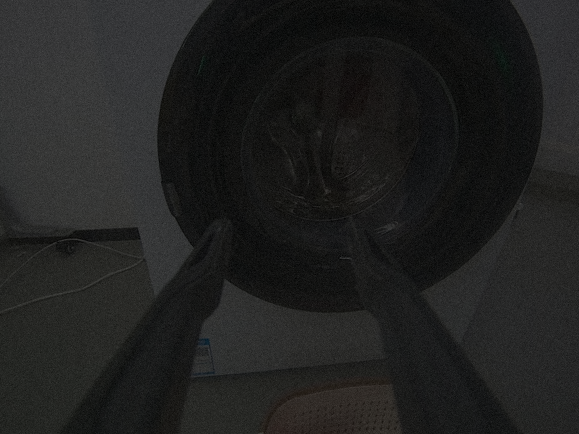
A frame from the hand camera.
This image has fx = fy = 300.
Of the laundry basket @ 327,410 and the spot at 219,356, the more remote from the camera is the spot at 219,356.
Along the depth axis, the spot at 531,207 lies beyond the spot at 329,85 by 905mm.
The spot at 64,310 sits 826mm from the camera.
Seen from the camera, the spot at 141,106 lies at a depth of 355mm.
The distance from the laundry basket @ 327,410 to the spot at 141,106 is 525mm.
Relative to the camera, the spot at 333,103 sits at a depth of 420mm.
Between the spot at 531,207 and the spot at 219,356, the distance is 1478mm.
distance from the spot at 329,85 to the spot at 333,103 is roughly 28mm
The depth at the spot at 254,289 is 479mm.
